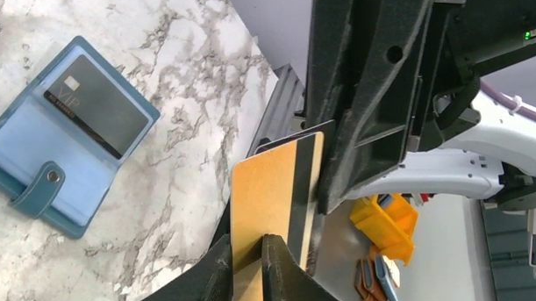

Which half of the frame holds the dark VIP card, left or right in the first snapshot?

left

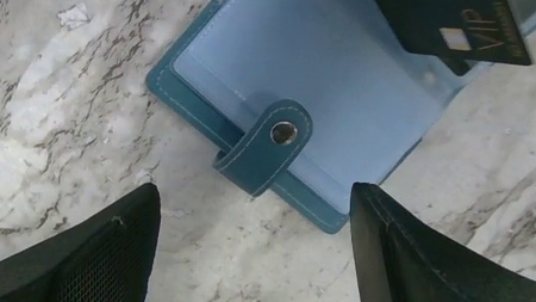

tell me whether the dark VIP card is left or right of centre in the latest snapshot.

right

